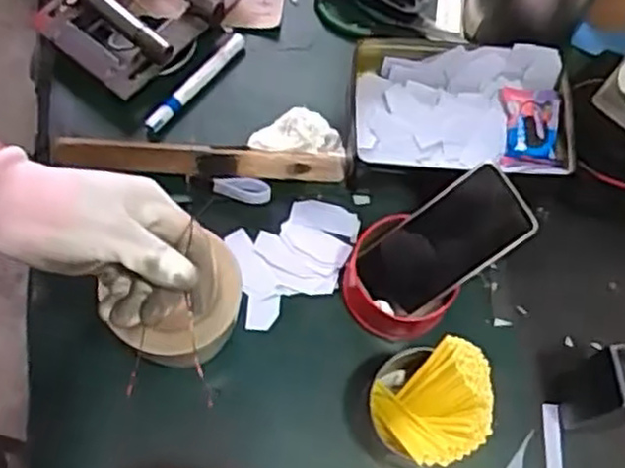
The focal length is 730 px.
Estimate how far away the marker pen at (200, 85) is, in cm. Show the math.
Edge pixels: (146, 133), (243, 36)
Physical span across the view ~ 14.2 cm
Span in the image = sqrt((243 - 146)**2 + (133 - 36)**2) = 137 px
Depth = focal length * physical span / span in the image = 730 * 14.2 / 137 = 75.7 cm
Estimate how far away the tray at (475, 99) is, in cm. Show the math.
Edge pixels: (353, 106), (569, 111)
Physical span across the view ~ 22.0 cm
Span in the image = sqrt((569 - 353)**2 + (111 - 106)**2) = 216 px
Depth = focal length * physical span / span in the image = 730 * 22.0 / 216 = 74.4 cm
